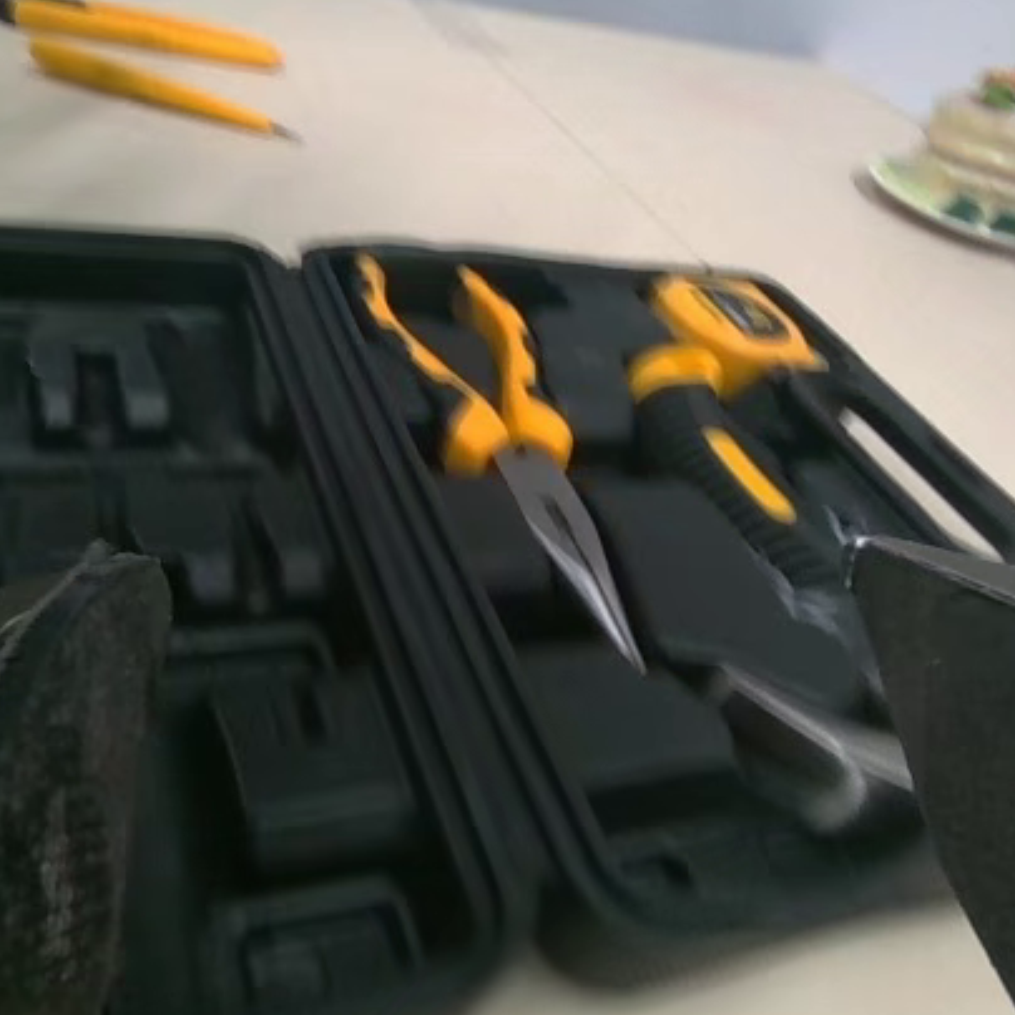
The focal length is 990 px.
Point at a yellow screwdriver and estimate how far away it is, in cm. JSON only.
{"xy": [159, 91], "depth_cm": 43.7}
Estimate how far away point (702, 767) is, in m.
0.182
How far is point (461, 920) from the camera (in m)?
0.148
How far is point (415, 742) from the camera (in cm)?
17.1
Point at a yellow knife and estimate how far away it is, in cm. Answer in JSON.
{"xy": [134, 26], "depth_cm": 49.0}
